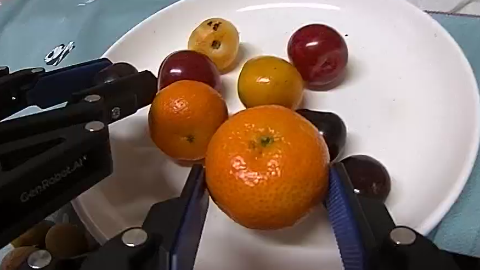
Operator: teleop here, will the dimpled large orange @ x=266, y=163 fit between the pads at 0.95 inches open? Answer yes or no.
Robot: no
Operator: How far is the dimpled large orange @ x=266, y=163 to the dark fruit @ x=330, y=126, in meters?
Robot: 0.070 meters
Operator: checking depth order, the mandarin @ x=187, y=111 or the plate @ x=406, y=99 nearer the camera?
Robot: the mandarin
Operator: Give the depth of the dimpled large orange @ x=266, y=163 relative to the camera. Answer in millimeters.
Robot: 103 millimeters
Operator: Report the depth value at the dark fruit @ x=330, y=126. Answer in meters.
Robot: 0.165 meters
